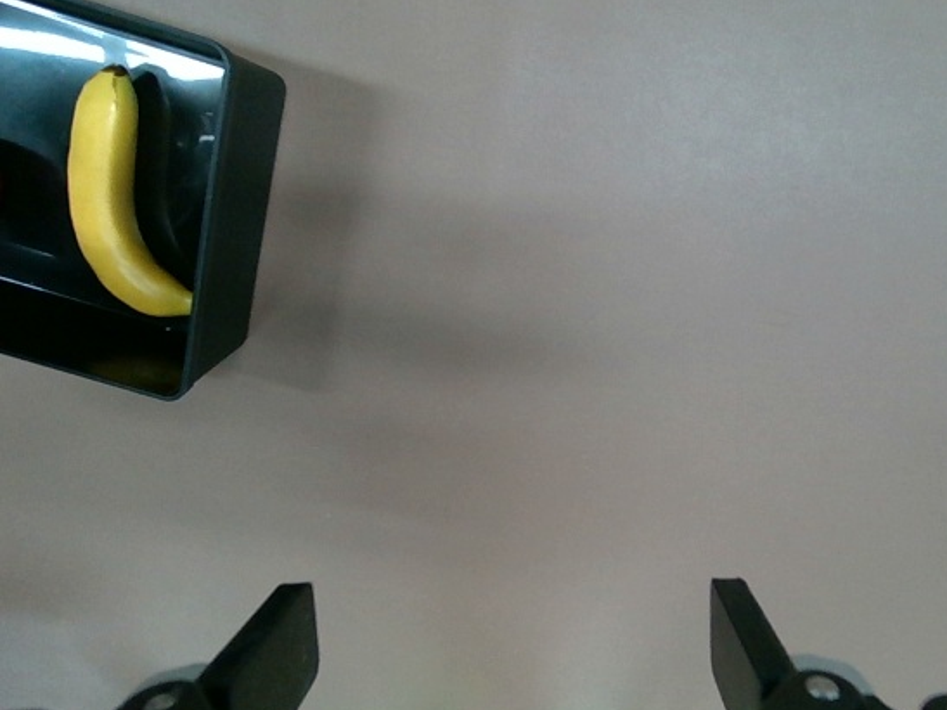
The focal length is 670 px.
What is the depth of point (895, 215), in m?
0.500
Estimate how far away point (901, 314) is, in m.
0.520
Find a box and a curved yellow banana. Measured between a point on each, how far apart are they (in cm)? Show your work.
Box: pixel (44, 73), depth ~ 50.6 cm
Curved yellow banana: pixel (106, 120), depth ~ 47.7 cm
Difference in the image plane ~ 8.1 cm
Depth difference = 50.6 - 47.7 = 2.9 cm
Total distance = sqrt(difference in the image plane**2 + depth difference**2) = sqrt(8.1**2 + 2.9**2) = 8.6 cm
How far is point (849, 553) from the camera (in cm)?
58.0
